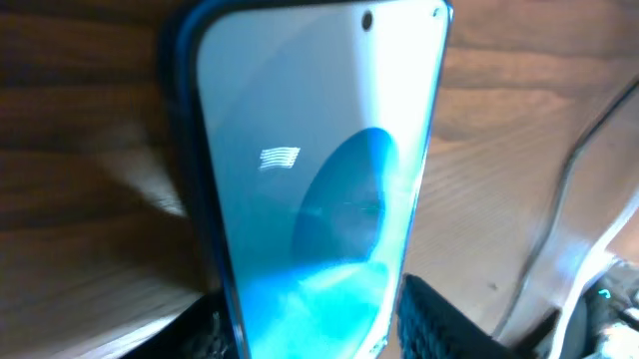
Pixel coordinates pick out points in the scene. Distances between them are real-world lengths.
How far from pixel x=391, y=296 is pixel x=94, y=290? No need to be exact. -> 100 mm
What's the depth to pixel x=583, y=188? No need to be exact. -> 278 mm
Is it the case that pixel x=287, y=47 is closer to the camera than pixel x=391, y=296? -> yes
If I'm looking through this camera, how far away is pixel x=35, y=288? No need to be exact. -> 66 mm
